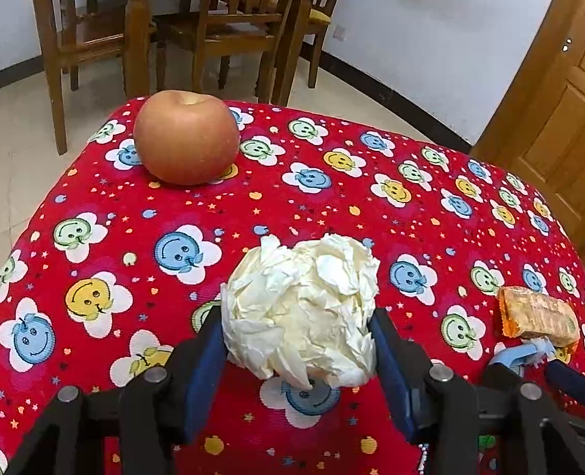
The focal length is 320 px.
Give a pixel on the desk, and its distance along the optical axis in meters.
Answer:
[255, 212], 0.208 meters

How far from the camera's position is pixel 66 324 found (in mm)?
129

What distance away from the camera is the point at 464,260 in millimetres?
222

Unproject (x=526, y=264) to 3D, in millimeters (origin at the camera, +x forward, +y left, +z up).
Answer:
(240, -223, -27)

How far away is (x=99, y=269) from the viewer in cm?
15.5

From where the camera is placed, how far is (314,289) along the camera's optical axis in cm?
10.0

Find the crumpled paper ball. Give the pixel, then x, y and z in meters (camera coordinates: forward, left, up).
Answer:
[301,309], at (0.098, -0.003, -0.023)

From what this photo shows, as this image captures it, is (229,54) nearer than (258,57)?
Yes

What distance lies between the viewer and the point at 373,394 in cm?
14.4

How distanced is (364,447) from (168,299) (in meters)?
0.125

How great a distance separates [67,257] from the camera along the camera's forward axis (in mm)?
153

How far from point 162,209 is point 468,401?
194mm

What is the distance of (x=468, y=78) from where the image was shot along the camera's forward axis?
1.303 m

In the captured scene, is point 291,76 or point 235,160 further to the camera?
point 291,76

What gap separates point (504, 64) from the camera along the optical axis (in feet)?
3.647

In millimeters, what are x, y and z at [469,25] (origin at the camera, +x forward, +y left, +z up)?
(1144, -888, 1077)

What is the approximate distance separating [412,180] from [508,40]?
4.909 feet

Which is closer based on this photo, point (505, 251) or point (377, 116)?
point (505, 251)

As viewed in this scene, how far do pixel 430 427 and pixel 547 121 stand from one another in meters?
1.883
